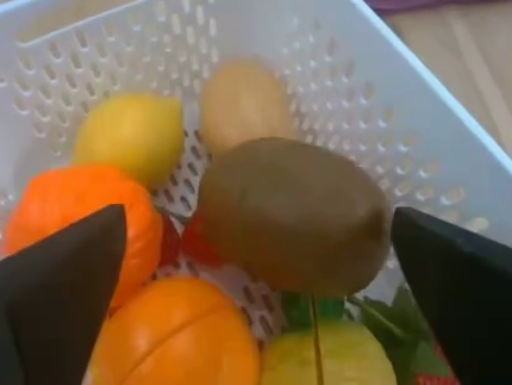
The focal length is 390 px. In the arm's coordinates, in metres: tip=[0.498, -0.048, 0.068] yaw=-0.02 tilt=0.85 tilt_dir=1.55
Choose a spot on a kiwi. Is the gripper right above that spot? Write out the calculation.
Kiwi: pixel (294, 211)
Going straight down, the gripper lands at: (248, 263)
Gap right in the picture ≈ 0.014 m
Gap up in the picture ≈ 0.012 m
Picture right, in the arm's axes = (cos(yaw), sin(yaw)) = (cos(-0.02), sin(-0.02)) = (1.000, -0.020)
Picture up, in the arm's axes = (-sin(yaw), cos(yaw)) = (0.020, 1.000)
Move = gap right × picture right + gap up × picture up = 0.014 × (1.000, -0.020) + 0.012 × (0.020, 1.000) = (0.014, 0.012) m
New position = tip + move = (0.498, -0.048) + (0.014, 0.012) = (0.512, -0.036) m
Length of the move = √(0.014² + 0.012²) = 0.018 m
Lined up (within 0.02 m)? 0.018 < 0.02, so yes
